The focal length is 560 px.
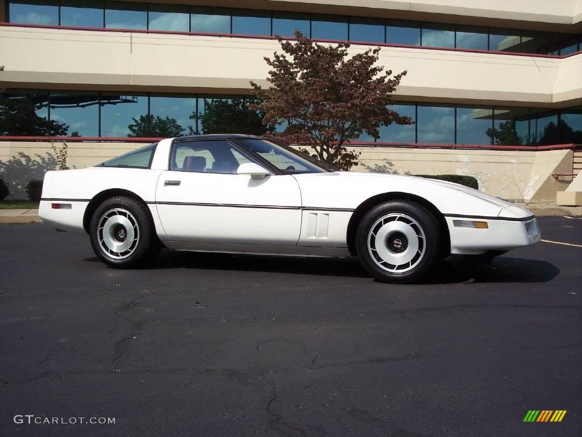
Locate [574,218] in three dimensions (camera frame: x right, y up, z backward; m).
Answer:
(6.50, 0.01, -12.79)

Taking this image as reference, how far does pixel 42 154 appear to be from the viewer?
60.5 ft

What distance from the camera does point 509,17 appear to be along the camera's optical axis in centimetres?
2239

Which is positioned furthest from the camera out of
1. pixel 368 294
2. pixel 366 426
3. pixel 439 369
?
pixel 368 294

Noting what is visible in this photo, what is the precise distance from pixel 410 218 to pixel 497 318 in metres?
1.28

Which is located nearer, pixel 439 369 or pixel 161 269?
pixel 439 369

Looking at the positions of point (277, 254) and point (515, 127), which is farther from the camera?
point (515, 127)

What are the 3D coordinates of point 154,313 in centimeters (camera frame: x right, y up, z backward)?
(-96, -67, -394)

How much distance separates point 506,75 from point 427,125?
3.55 metres

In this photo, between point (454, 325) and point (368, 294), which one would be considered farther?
point (368, 294)

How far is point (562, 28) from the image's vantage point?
2323 centimetres

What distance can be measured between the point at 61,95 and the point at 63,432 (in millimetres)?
19630

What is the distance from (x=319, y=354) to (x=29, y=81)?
1859 centimetres

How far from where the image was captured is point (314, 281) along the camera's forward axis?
509 centimetres

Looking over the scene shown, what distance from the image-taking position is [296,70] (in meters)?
16.5

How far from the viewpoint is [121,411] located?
2.38 meters

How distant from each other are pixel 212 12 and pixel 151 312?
64.3 feet

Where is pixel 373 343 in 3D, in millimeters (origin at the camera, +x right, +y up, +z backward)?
(481, -734, -3264)

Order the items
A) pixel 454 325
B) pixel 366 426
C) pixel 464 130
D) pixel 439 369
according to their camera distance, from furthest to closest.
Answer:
pixel 464 130 > pixel 454 325 > pixel 439 369 > pixel 366 426

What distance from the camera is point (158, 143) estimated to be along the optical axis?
233 inches

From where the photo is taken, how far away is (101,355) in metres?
3.07

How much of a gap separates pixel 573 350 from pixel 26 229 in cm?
924

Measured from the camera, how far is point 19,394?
2.55m
